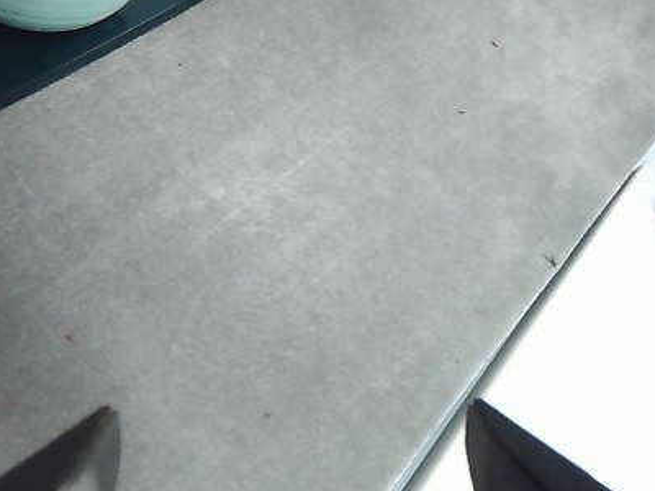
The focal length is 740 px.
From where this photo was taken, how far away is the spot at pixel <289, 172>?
392 mm
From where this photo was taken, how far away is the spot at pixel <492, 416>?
114 mm
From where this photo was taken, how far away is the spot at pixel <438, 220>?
421 mm
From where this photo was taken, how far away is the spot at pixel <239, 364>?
335 mm
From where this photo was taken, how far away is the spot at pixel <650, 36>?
596 mm
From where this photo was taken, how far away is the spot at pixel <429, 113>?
456 mm
